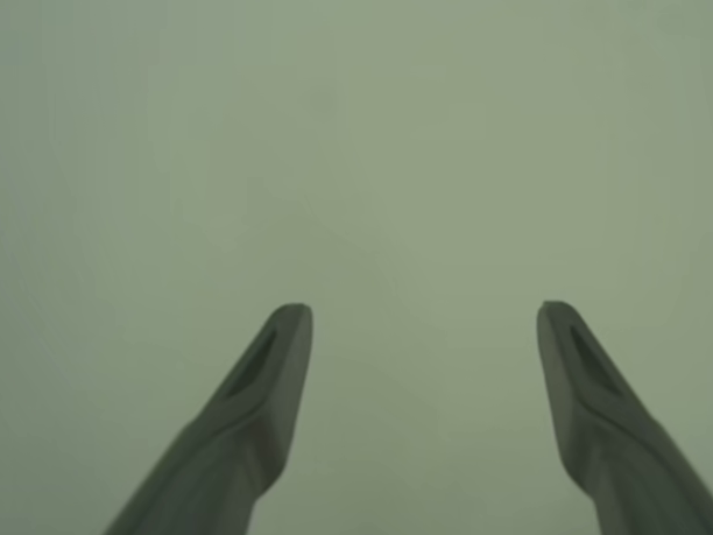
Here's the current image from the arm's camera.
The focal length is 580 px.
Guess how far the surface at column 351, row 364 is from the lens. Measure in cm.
41.7
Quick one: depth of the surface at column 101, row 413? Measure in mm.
471
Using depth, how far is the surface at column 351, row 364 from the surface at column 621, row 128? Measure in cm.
24.1
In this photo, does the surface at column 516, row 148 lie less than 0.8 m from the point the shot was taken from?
Yes.
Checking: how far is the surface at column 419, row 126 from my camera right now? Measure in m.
0.378
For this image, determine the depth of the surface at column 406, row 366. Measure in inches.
16.0
